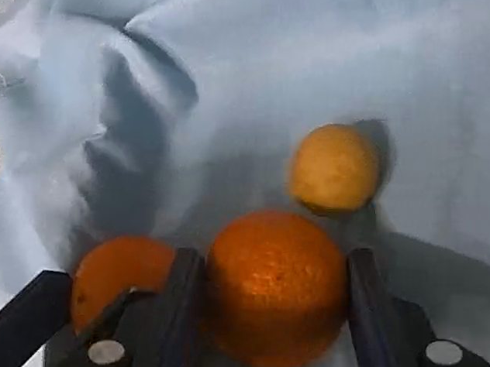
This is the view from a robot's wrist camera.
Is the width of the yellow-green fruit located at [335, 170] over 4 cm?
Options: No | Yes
No
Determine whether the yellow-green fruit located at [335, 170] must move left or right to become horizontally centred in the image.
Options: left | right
left
